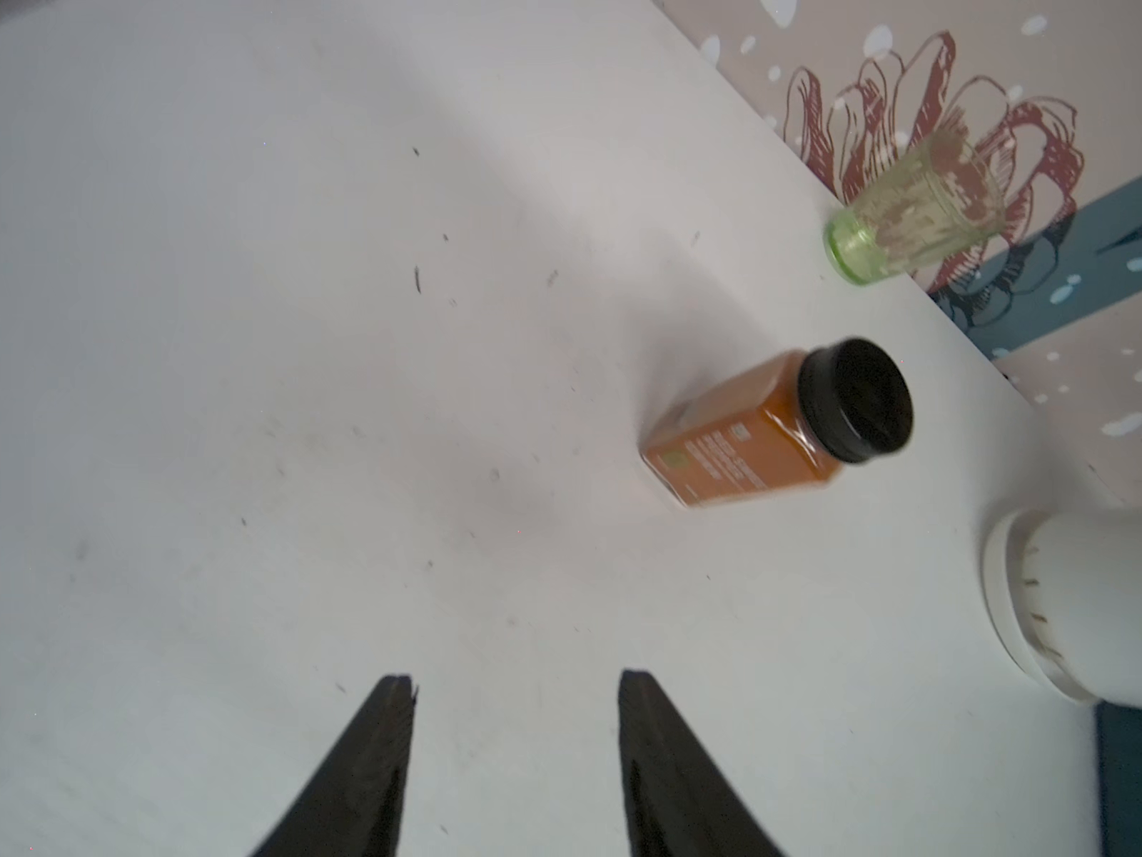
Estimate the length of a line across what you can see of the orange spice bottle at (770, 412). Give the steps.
True span ~ 4.9 cm
Edges: (752, 369), (802, 484)
Span in pixels = sqrt((802 - 752)**2 + (484 - 369)**2) = 125 px
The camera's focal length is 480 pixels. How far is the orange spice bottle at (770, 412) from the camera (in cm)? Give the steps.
Distance from the camera = focal length * true span / span in pixels = 480 * 4.9 / 125 = 18.8 cm
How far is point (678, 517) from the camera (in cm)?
25.7
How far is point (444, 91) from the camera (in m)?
0.275
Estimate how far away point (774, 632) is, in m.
0.260
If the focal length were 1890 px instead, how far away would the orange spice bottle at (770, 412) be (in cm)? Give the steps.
Distance from the camera = focal length * true span / span in pixels = 1890 * 4.9 / 125 = 74.1 cm
